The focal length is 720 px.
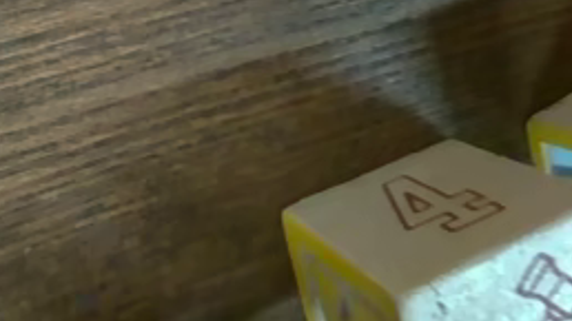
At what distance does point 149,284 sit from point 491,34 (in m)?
0.064

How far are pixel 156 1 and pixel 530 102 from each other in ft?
0.212

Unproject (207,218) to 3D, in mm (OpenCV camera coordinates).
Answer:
(-11, 8, 101)

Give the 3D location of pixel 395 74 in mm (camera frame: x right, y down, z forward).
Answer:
(16, -13, 108)

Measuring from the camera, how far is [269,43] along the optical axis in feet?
0.321

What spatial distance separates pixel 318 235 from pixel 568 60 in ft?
0.182

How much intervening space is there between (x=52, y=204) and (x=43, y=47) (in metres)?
0.020

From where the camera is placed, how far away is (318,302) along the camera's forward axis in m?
0.103

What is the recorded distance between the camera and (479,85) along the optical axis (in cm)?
11.5

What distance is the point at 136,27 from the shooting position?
0.089 m

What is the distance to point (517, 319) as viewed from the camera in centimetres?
8.8

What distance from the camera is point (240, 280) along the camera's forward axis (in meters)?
0.106

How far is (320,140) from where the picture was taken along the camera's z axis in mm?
105

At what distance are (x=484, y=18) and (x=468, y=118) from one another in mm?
16

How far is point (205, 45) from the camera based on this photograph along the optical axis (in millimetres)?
94

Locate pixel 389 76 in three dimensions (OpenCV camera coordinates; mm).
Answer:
(15, -13, 107)

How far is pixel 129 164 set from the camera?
9.4 centimetres
